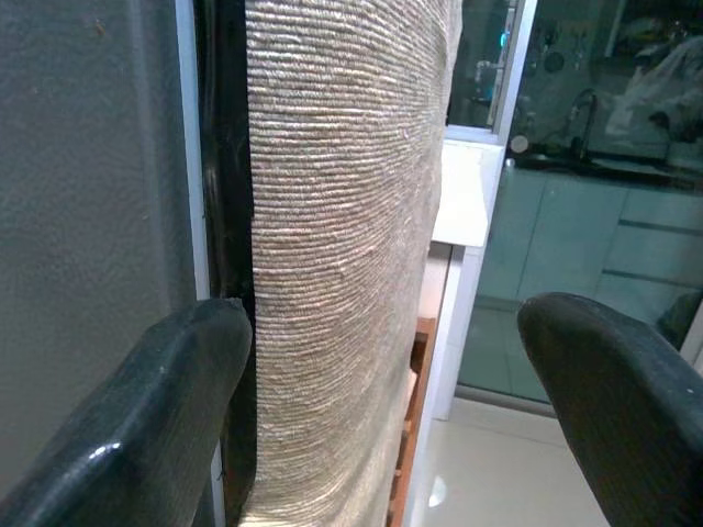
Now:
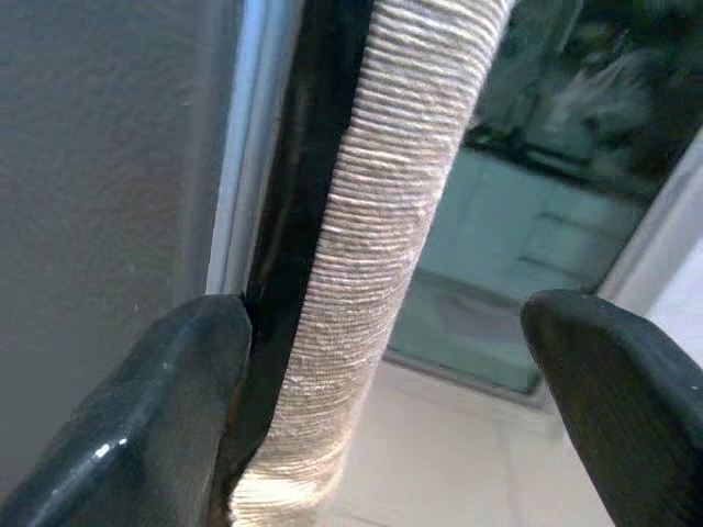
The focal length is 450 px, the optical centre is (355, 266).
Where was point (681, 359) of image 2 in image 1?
[674, 362]
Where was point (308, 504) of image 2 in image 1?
out of view
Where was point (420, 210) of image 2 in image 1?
moved
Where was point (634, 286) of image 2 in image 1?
out of view
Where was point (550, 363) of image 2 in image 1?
on the gripper
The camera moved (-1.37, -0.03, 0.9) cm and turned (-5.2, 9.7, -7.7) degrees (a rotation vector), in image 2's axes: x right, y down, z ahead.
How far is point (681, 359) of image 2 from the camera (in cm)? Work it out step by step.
In image 1: (674, 362)
Lens distortion: small
With the camera's turn undone = (674, 362) rotated by (5.2, -9.7, 7.7) degrees = (556, 346)
Disparity in x = 556 − 681 = -125 px
Pixels from centre = 556 − 355 = 201 px
Depth = (focal length × move right − pixels from centre × move ahead) / disparity = (450 × (-1.37) − 201 × 0.9) / (-125) = (-616.5 − 180.9) / (-125) = -797.4 / (-125) = 6.4 cm
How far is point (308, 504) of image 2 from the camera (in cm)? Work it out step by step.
In image 1: out of view, so can't triangulate
Estimated depth ≈ 12.0 cm
